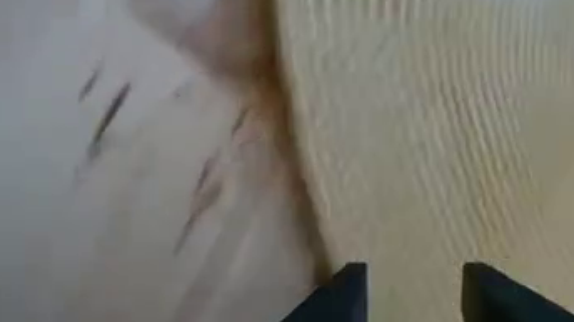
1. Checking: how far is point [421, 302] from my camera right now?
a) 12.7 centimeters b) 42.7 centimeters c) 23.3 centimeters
a
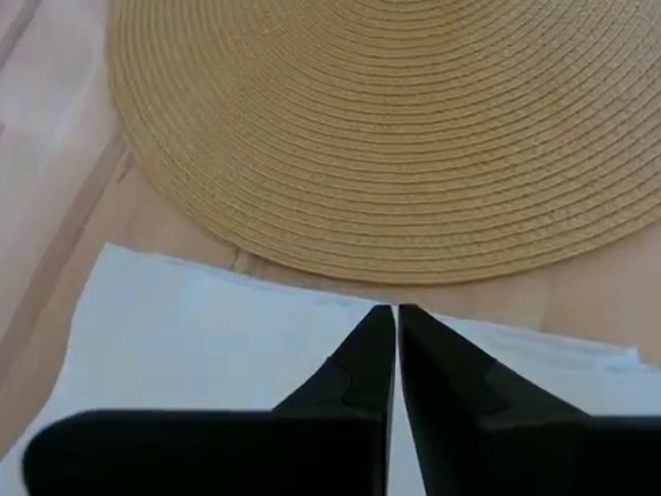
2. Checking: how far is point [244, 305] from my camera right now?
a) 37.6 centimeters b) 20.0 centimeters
b
